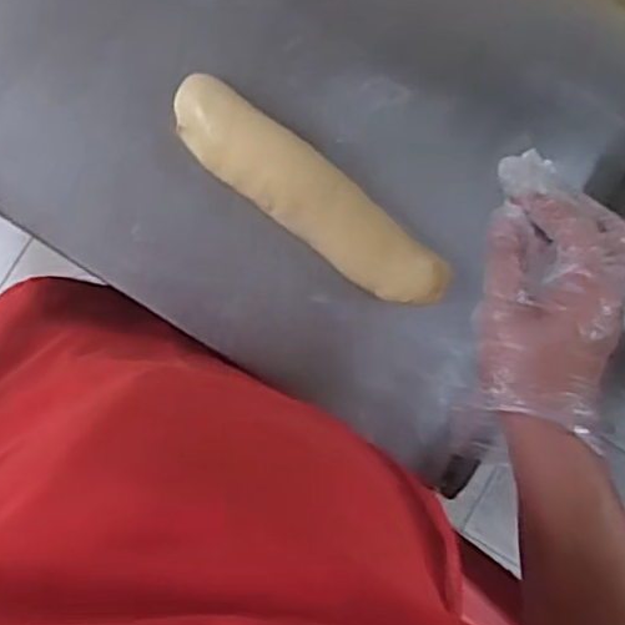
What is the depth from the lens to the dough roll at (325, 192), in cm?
53.9
